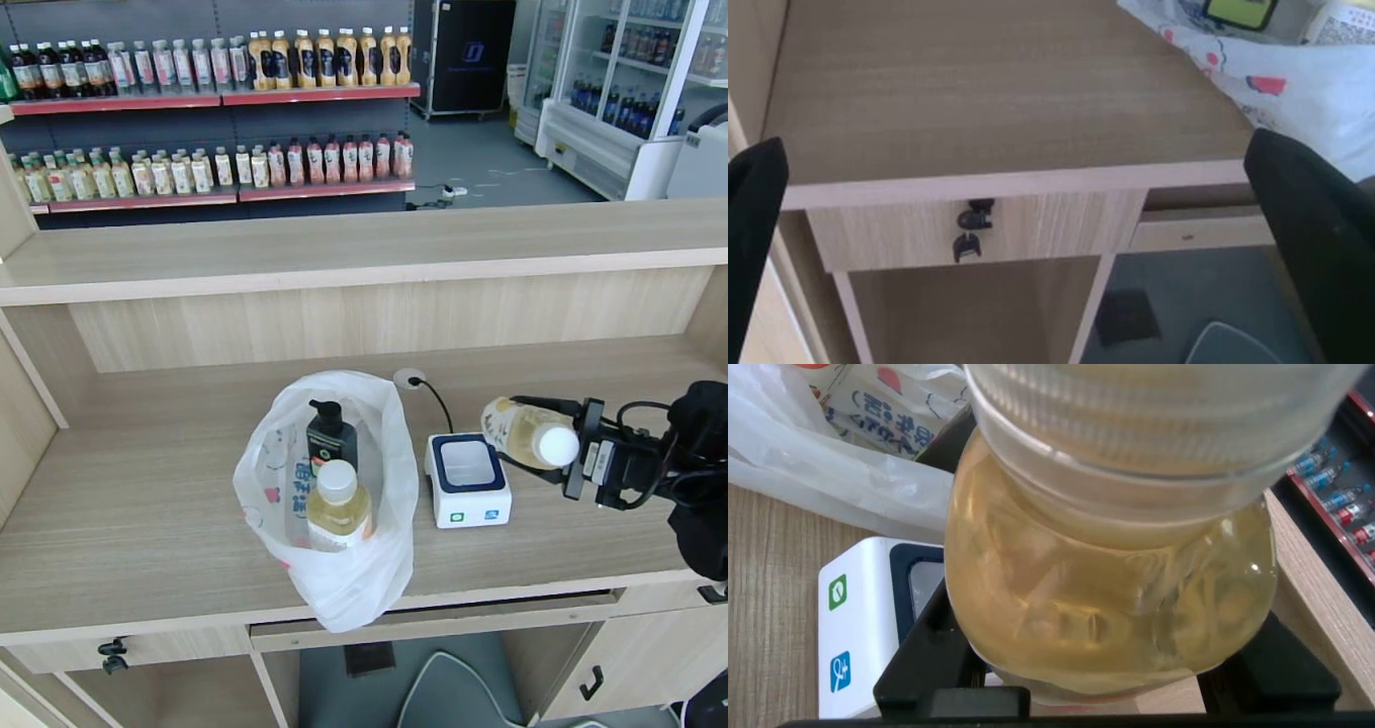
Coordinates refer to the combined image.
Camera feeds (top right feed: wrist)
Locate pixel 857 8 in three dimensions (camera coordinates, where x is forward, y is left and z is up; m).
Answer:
(0.580, 0.194, 0.175)

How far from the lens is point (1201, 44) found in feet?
1.633

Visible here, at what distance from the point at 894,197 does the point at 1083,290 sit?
335mm

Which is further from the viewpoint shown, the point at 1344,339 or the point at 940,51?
the point at 940,51

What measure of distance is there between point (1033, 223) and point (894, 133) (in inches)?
5.94

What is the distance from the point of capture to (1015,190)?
0.475 meters

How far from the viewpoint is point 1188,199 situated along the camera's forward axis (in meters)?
0.586

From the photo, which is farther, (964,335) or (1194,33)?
(964,335)

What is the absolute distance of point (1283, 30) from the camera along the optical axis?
61.9 centimetres

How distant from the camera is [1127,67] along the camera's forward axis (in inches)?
22.29

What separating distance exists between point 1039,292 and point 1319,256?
3.068 ft

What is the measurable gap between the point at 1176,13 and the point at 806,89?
1.173 ft

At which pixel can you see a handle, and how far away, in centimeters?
(968, 223), 49.5 centimeters

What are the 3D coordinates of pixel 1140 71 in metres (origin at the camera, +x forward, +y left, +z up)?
(0.566, -0.079, 0.101)

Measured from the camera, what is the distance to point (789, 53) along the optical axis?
0.524 metres

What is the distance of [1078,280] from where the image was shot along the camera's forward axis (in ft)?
2.480

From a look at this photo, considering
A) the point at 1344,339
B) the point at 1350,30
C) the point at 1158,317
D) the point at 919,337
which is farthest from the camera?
the point at 1158,317

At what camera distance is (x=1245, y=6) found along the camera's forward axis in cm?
60.5

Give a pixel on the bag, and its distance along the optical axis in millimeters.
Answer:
(1289, 4), 623 millimeters
